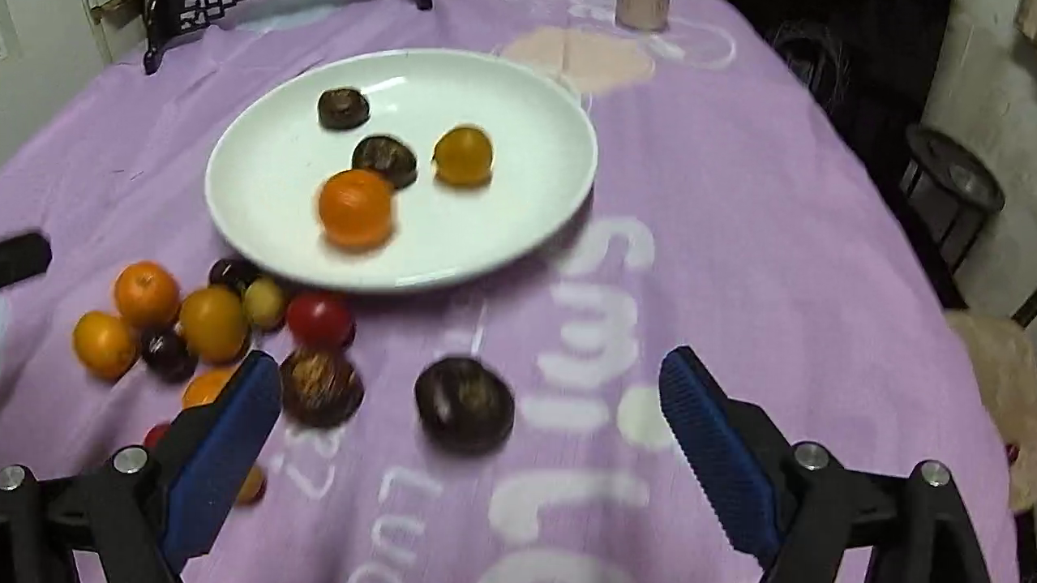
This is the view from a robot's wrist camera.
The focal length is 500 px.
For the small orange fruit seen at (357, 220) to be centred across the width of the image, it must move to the right.
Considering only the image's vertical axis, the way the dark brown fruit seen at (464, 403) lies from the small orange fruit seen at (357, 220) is down.
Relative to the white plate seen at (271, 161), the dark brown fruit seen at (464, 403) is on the right in the image.
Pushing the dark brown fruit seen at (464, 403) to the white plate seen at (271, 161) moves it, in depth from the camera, farther
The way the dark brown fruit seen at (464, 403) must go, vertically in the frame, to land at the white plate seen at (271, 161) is up.
